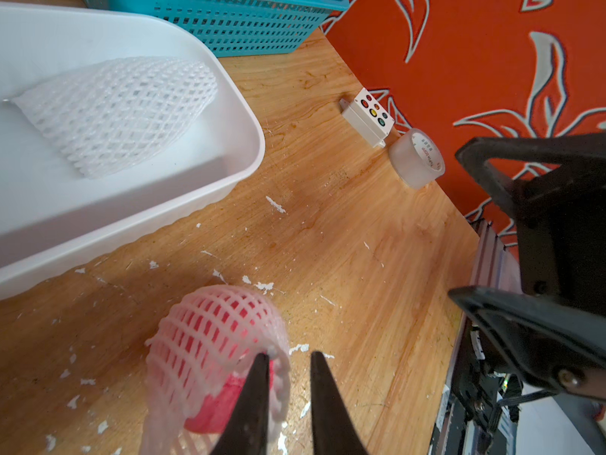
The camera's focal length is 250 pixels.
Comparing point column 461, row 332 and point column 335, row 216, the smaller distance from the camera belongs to point column 335, row 216.
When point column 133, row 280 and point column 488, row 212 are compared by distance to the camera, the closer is point column 133, row 280.
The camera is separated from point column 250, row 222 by 26.9 cm.
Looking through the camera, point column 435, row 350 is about 34.6 cm away.
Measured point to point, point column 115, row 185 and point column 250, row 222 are 12.3 cm apart.
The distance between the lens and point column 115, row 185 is 20.8 cm.
